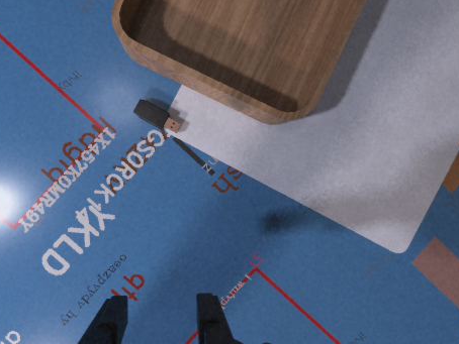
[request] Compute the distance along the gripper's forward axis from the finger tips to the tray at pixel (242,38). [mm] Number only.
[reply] 100
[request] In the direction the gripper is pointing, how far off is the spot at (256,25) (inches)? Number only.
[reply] 3.9
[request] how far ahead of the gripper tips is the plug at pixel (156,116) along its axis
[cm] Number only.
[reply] 9.3
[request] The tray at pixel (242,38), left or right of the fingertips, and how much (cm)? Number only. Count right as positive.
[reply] +6.0
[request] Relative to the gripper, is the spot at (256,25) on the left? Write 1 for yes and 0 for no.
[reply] 0
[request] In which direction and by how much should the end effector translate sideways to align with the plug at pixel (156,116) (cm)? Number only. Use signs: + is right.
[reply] -1.1
